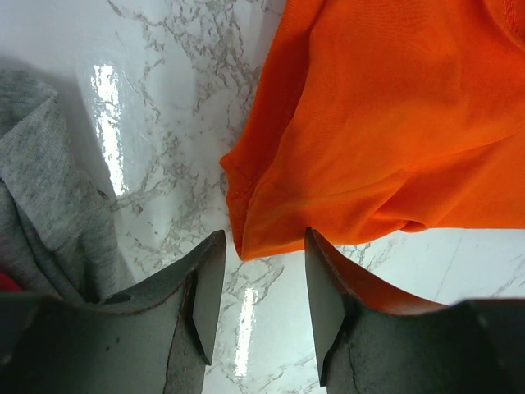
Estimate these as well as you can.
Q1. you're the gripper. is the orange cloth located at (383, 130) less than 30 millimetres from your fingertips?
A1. No.

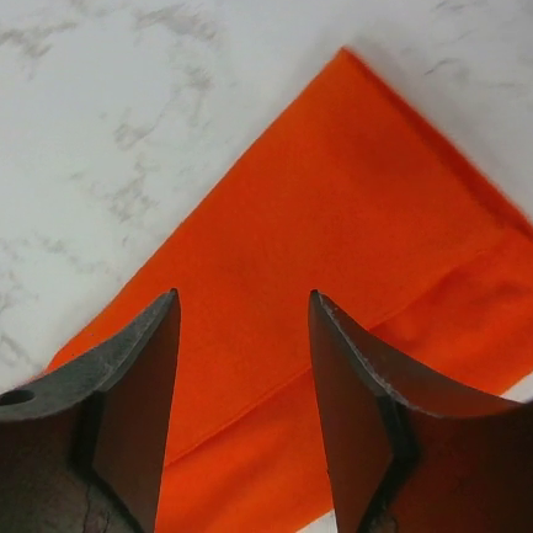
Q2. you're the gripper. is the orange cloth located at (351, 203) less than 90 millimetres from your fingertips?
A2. No.

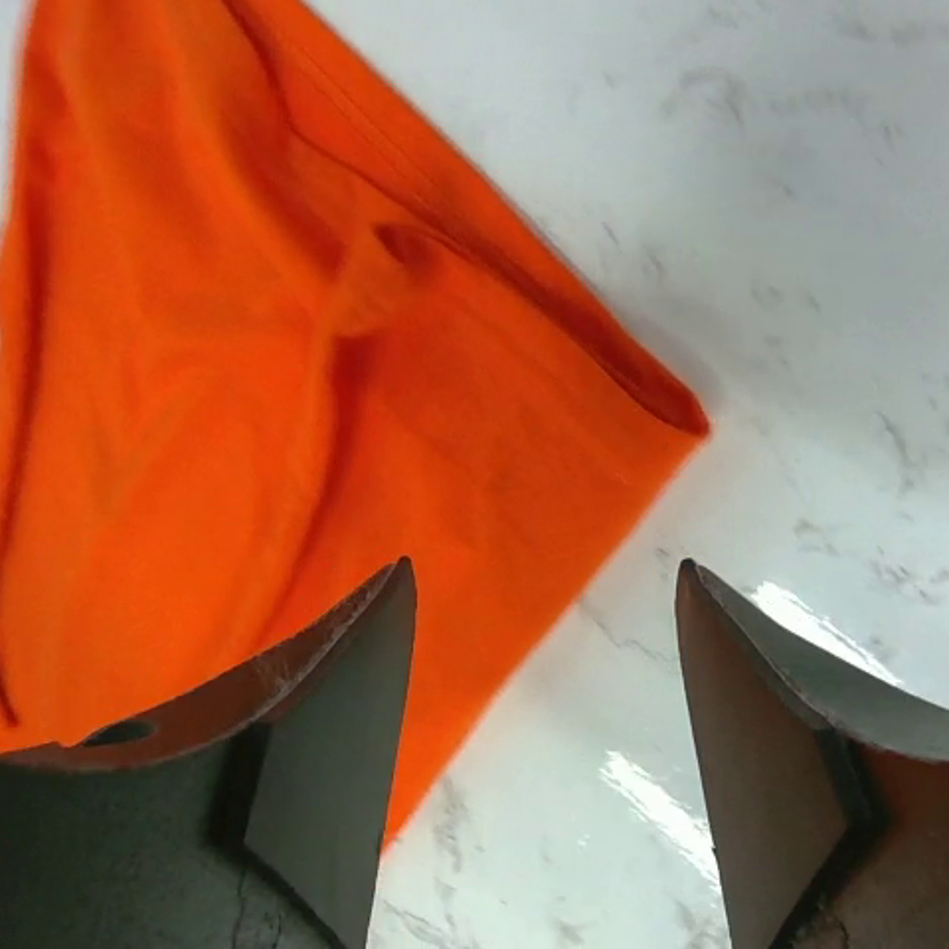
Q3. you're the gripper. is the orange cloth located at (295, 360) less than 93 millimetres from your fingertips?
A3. No.

